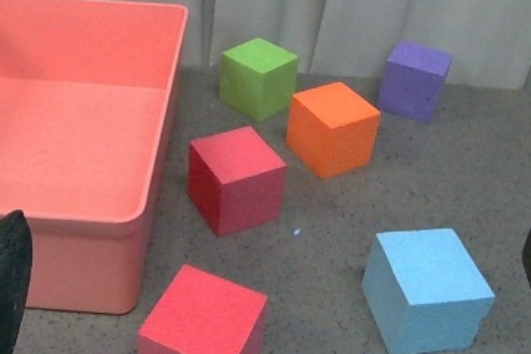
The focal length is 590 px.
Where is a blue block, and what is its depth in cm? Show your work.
Location: (428, 294)
Edges: (422, 230), (434, 350)
Apparent size = √((434 − 422)² + (350 − 230)²) = 121 px
Real size ≈ 8.2 cm
Distance = focal length × real size / apparent size = 590 × 8.2 / 121 = 40.0 cm
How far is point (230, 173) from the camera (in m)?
0.466
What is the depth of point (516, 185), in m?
0.576
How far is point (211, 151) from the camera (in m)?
0.490
